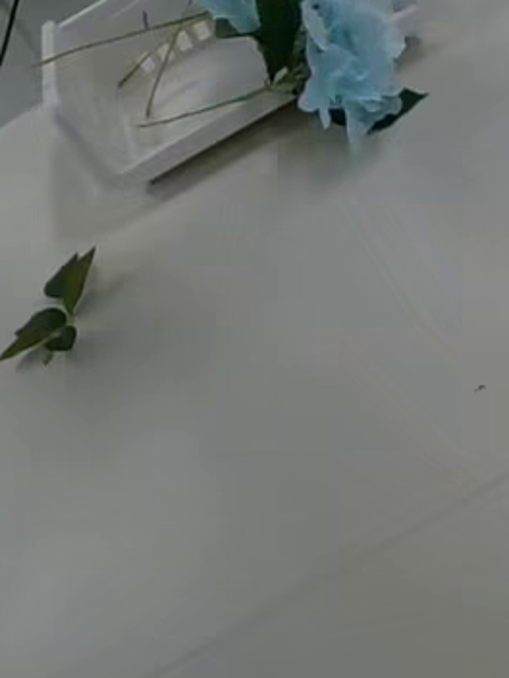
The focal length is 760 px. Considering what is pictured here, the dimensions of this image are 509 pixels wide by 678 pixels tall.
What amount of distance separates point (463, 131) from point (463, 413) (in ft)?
0.885

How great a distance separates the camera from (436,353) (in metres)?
0.443

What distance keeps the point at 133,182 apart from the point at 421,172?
0.276 m

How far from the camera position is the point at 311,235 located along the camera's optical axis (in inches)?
22.71

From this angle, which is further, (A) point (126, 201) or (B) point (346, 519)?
(A) point (126, 201)

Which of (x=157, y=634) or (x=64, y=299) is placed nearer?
(x=157, y=634)

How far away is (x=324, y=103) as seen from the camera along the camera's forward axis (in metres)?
0.594

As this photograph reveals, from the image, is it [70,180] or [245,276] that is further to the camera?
[70,180]

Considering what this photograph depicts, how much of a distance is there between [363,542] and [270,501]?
0.064 m

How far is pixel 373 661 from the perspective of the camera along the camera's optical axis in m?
0.341

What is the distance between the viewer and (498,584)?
13.27 inches

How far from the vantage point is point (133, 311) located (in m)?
0.614

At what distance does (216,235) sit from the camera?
0.636m

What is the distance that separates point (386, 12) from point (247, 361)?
0.323 m

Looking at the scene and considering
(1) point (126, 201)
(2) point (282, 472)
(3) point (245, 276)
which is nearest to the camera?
(2) point (282, 472)

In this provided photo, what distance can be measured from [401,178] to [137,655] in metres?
0.379

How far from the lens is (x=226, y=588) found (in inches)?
15.82

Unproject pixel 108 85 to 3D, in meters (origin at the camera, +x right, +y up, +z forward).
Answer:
(-0.169, 0.296, 0.889)

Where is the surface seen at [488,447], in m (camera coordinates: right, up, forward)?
(0.121, -0.056, 0.386)

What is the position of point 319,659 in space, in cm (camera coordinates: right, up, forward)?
(3.0, -15.0, 35.2)

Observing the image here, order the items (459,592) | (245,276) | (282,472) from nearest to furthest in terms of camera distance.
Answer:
(459,592) → (282,472) → (245,276)

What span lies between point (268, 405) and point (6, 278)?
15.20 inches

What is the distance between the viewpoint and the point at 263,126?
73.0cm
